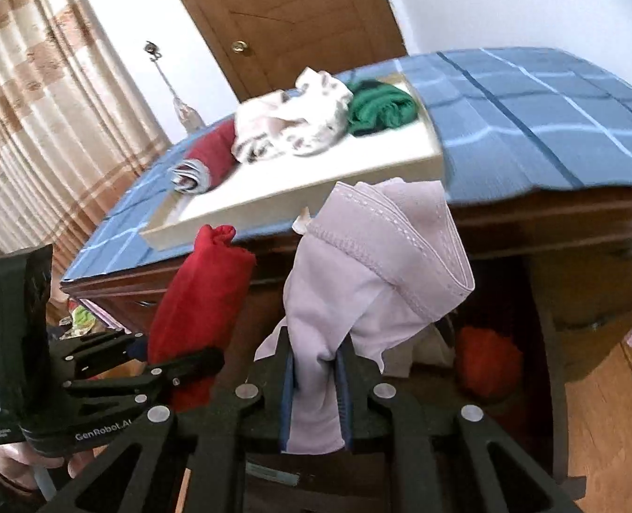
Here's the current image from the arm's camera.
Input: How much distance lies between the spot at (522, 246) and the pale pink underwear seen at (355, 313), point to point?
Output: Approx. 5.9 inches
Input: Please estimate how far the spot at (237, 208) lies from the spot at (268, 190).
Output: Approx. 2.6 inches
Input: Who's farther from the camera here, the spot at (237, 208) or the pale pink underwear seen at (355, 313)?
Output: The spot at (237, 208)
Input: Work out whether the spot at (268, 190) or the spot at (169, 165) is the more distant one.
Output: The spot at (169, 165)
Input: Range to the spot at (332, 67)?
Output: Approx. 46.4 inches
